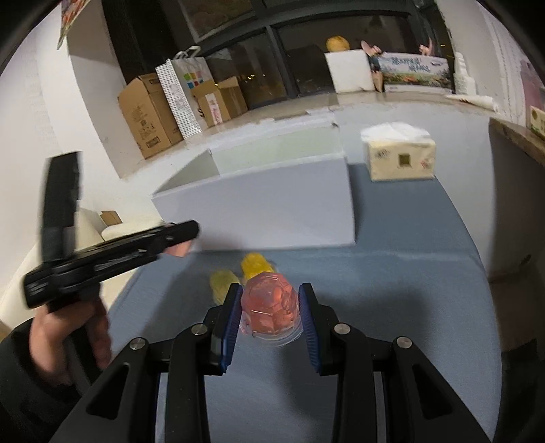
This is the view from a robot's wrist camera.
is the point at (359, 187) nearer to camera compared to the point at (324, 307) Nope.
Range to the point at (229, 282)? No need to be exact. Spell it out. Two hundred thirty-five millimetres.
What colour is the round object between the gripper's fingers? Pinkish red
what depth is the spot at pixel (400, 158) at
No need to be exact. Spell it out. Two hundred ninety-six millimetres.
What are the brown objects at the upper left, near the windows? They are cardboard boxes.
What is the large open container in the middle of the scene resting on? It is resting on the dark grey-blue tabletop.
